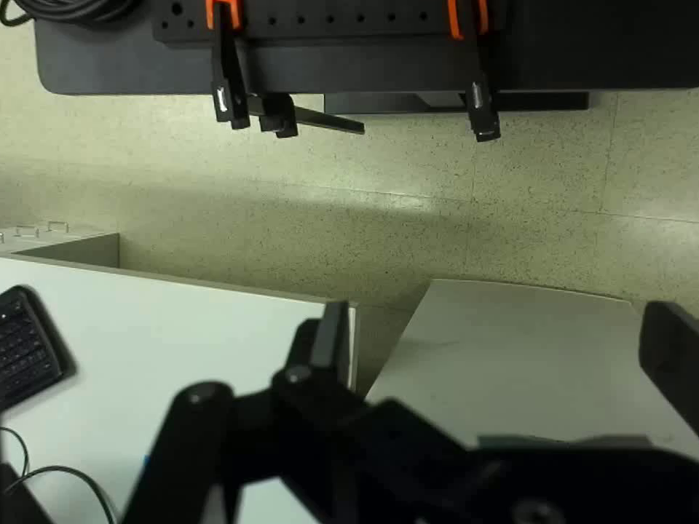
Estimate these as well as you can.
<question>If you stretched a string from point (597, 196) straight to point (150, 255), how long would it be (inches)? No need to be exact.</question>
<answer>Straight line: 54 inches.</answer>
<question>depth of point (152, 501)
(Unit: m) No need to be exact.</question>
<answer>Estimated at 0.08 meters.</answer>
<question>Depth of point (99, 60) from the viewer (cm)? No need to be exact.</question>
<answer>54 centimeters, roughly.</answer>
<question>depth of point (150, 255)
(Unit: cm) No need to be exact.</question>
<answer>180 centimeters.</answer>
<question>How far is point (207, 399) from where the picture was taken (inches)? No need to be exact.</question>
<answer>I'd estimate 4 inches.</answer>
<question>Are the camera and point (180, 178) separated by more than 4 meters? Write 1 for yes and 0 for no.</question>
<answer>0</answer>
